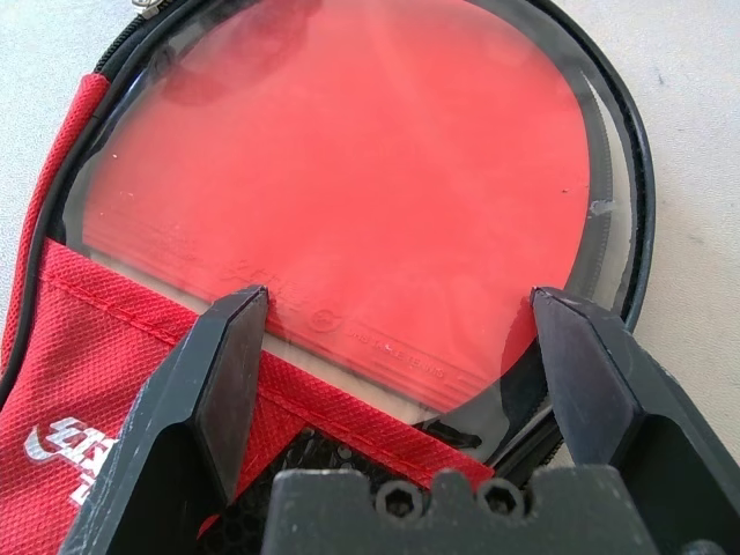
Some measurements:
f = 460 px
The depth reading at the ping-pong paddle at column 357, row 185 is 0.15 meters.
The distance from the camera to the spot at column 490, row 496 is 0.06 meters.
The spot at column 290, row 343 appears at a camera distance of 0.13 meters.
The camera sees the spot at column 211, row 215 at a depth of 0.14 meters.
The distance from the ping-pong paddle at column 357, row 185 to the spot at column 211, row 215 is 0.05 meters.
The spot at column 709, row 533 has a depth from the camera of 0.06 meters.
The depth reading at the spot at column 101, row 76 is 0.15 meters.
